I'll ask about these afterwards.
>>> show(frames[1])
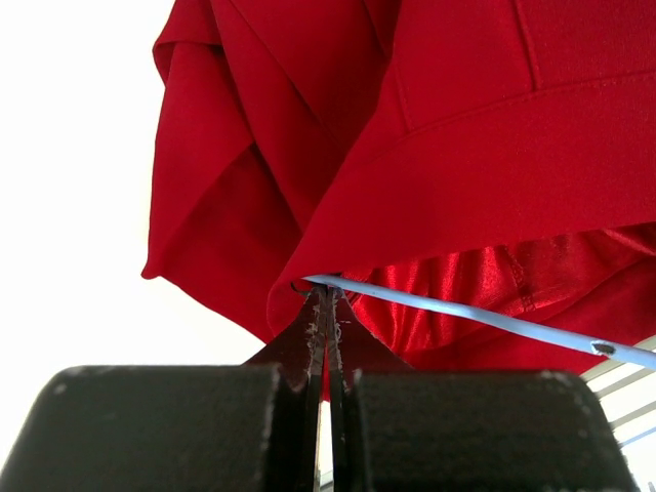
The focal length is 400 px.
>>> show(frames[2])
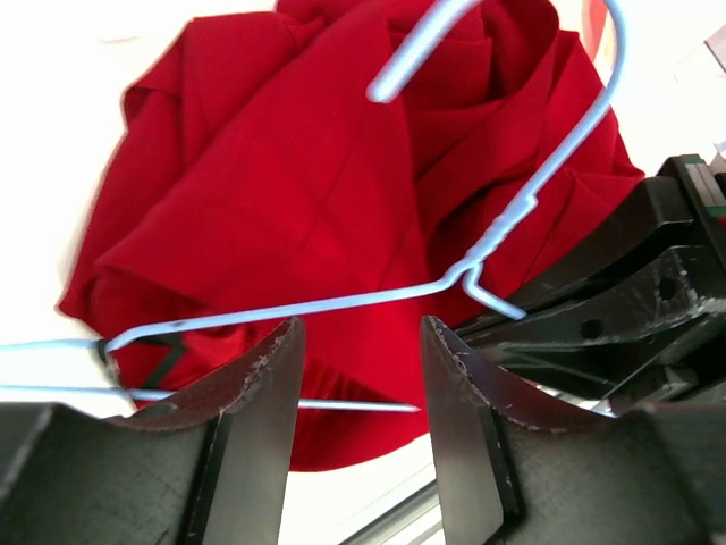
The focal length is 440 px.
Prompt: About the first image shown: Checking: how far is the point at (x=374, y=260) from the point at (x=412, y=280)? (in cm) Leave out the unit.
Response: 11.3

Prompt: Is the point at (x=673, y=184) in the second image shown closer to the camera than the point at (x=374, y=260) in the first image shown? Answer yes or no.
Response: No.

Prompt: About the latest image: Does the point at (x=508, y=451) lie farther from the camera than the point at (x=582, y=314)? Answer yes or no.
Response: No.

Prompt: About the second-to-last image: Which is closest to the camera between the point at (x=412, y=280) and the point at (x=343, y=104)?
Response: point at (x=343, y=104)

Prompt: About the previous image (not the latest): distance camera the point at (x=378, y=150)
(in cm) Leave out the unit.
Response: 13.8

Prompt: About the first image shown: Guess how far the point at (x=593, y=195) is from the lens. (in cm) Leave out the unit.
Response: 10.9

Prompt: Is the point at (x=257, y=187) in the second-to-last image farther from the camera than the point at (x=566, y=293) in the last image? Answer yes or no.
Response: Yes.

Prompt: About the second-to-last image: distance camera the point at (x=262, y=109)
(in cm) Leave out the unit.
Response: 19.3

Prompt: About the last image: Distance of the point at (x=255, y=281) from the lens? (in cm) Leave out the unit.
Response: 20.8

